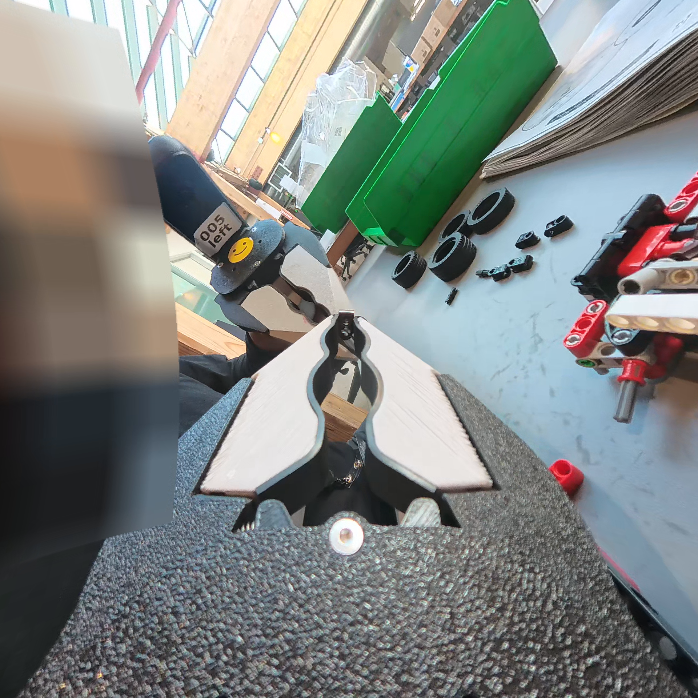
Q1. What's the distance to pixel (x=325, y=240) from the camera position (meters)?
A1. Its depth is about 0.917 meters.

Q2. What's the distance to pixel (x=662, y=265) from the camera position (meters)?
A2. Its depth is about 0.095 meters.

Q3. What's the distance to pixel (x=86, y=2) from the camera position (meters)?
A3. Its depth is about 3.695 meters.

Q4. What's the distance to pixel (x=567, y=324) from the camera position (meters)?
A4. Its depth is about 0.157 meters.

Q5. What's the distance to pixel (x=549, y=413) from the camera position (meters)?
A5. Its depth is about 0.139 meters.

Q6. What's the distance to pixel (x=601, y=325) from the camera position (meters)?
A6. Its depth is about 0.117 meters.

